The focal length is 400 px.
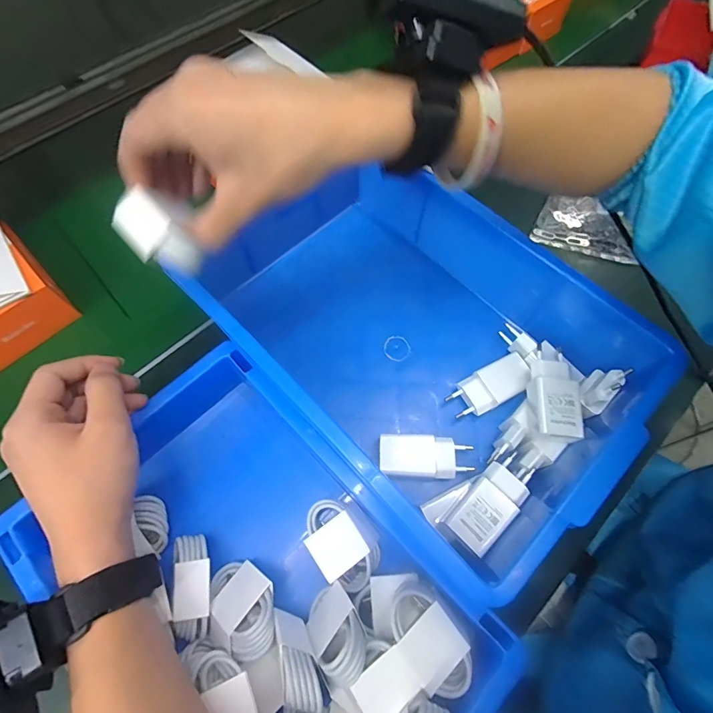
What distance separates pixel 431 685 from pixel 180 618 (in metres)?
0.170

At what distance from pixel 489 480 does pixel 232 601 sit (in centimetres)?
20.4

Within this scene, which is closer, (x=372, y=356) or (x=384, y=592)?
(x=384, y=592)

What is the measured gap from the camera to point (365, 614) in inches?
11.23

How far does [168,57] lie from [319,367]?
0.636 meters

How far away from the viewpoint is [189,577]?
277 millimetres

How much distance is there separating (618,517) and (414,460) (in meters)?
0.268

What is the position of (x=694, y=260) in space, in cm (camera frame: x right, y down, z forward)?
(19.1, -5.4, 22.5)

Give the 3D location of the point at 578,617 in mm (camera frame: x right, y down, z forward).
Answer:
(180, 211, 323)

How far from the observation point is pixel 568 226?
46.7cm

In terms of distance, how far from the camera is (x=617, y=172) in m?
0.256

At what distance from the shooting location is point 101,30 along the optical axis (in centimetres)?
92.4

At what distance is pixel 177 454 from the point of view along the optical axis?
0.349 m

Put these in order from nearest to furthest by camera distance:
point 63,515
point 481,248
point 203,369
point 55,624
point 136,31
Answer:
point 55,624 → point 63,515 → point 203,369 → point 481,248 → point 136,31

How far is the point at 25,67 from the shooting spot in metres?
0.940

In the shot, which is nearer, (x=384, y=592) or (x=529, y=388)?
(x=384, y=592)

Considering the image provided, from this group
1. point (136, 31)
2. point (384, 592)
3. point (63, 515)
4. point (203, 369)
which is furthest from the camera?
point (136, 31)

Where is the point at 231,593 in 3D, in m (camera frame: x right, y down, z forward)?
(-0.087, 0.167, 0.280)

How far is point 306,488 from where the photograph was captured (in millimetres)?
341

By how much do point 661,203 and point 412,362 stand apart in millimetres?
222

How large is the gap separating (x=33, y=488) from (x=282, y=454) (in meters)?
0.169

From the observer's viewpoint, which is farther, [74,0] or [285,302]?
[74,0]

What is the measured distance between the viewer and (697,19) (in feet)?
1.626
